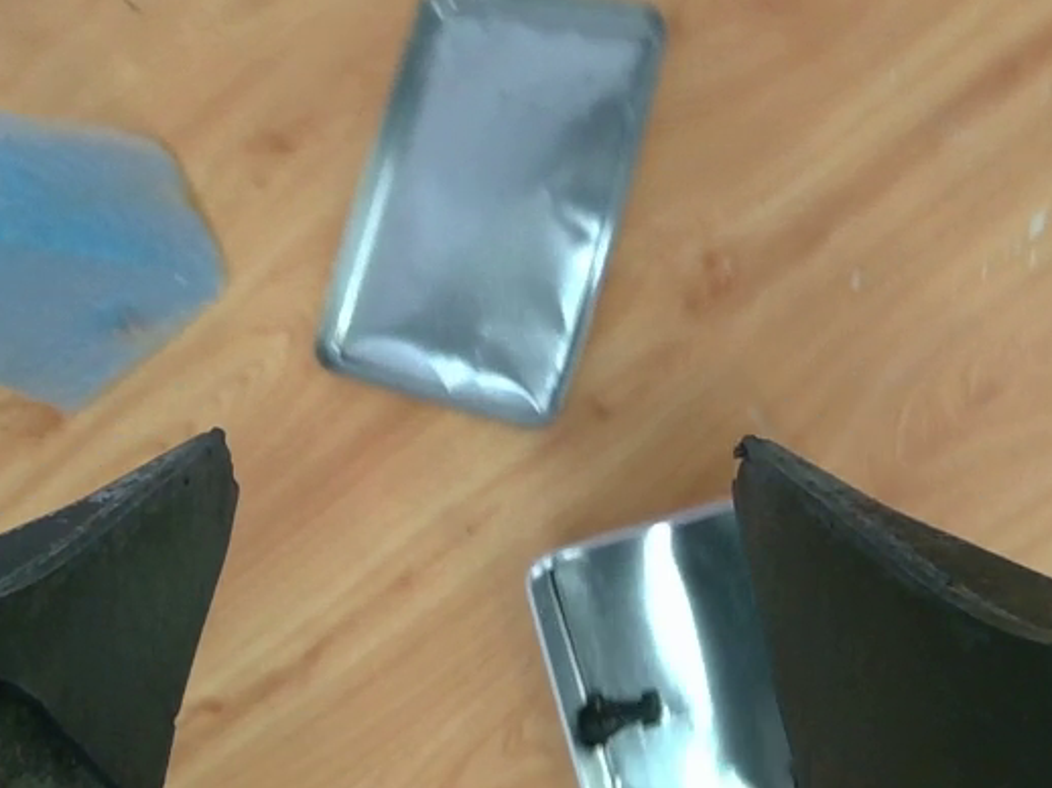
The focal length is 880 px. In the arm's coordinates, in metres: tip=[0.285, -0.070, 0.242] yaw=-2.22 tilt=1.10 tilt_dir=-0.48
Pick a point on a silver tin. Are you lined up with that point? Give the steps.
Silver tin: at (496, 183)
Spot straight below the gripper: (646, 486)
Gap right in the image ≈ -0.064 m
Gap up in the image ≈ 0.136 m
Image right, in the arm's axes = (cos(yaw), sin(yaw)) = (cos(-2.22), sin(-2.22)) = (-0.605, -0.797)
Image up, in the arm's axes = (-sin(yaw), cos(yaw)) = (0.797, -0.605)
Move = gap right × image right + gap up × image up = -0.064 × (-0.605, -0.797) + 0.136 × (0.797, -0.605) = (0.147, -0.031) m
Goal = tip + move = (0.285, -0.070) + (0.147, -0.031) = (0.432, -0.101) m
Length of the move = √(0.147² + (-0.031)²) = 0.150 m
Lined up (within 0.02 m)? 0.150 ≥ 0.02, so no
